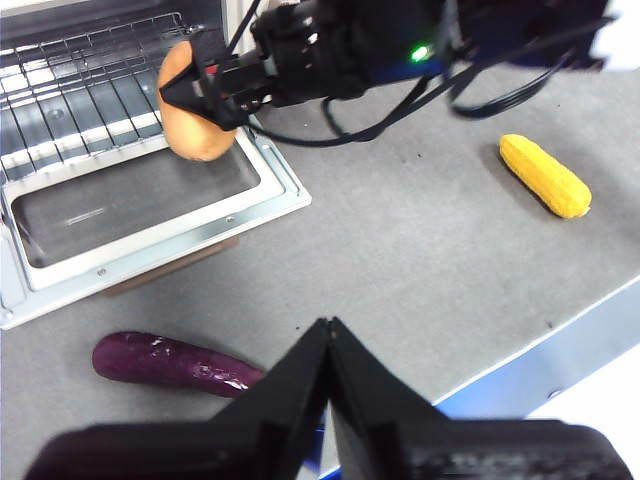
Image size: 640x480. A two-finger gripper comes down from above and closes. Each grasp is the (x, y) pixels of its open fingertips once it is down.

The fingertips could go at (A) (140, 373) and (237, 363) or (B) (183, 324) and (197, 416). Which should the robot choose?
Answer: B

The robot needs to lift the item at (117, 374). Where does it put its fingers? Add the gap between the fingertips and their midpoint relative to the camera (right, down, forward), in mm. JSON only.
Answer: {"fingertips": [[169, 401], [188, 334]], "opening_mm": 60, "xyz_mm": [-133, 114, 410]}

